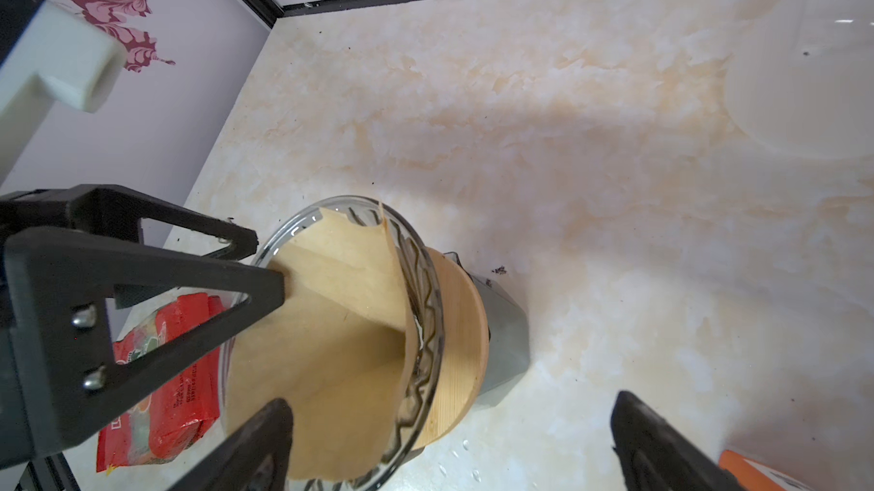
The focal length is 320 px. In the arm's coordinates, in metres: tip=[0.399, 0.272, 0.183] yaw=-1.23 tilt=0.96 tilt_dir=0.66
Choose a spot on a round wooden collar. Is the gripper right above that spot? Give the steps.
Round wooden collar: pixel (461, 343)
Where the gripper would land: (542, 392)
Gap right in the image ≈ -0.019 m
Gap up in the image ≈ 0.024 m
Image right, in the arm's axes = (cos(yaw), sin(yaw)) = (cos(-1.23), sin(-1.23)) = (0.334, -0.942)
Image up, in the arm's axes = (-sin(yaw), cos(yaw)) = (0.942, 0.334)
Move = gap right × image right + gap up × image up = -0.019 × (0.334, -0.942) + 0.024 × (0.942, 0.334) = (0.016, 0.026) m
Target = tip + move = (0.399, 0.272) + (0.016, 0.026) = (0.415, 0.298) m
Distance to move = √(0.016² + 0.026²) = 0.031 m
Lined up (within 0.02 m)? 0.031 ≥ 0.02, so no
